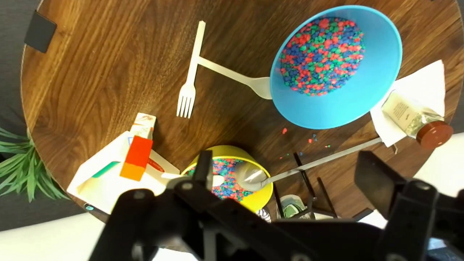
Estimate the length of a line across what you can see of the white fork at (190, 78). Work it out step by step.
Actual size ~ 15.5 cm
Edges: (183, 116), (202, 20)
Size in pixels = sqrt((202 - 183)**2 + (116 - 20)**2) = 98 px
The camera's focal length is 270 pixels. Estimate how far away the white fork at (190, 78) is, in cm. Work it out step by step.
Depth = focal length * actual size / size in pixels = 270 * 15.5 / 98 = 42.7 cm
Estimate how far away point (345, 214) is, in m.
0.66
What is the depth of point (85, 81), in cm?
40.3
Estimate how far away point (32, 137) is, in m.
0.46
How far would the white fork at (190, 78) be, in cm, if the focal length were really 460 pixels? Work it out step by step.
Depth = focal length * actual size / size in pixels = 460 * 15.5 / 98 = 72.8 cm
